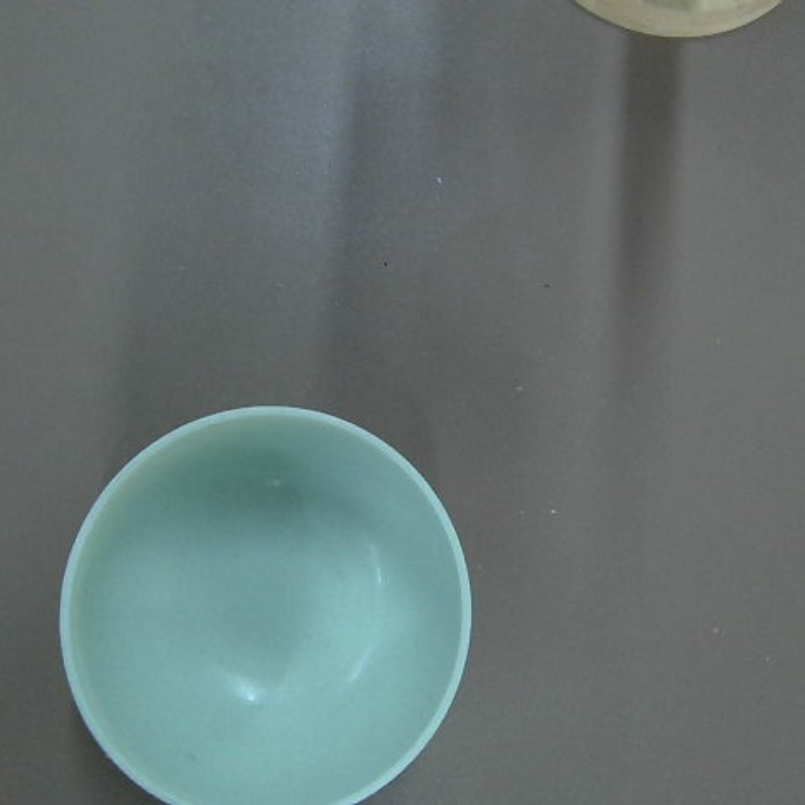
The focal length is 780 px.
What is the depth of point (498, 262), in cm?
33.5
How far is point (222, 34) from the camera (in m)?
0.34
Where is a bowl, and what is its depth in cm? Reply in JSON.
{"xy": [267, 594], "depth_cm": 30.7}
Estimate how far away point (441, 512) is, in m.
0.27
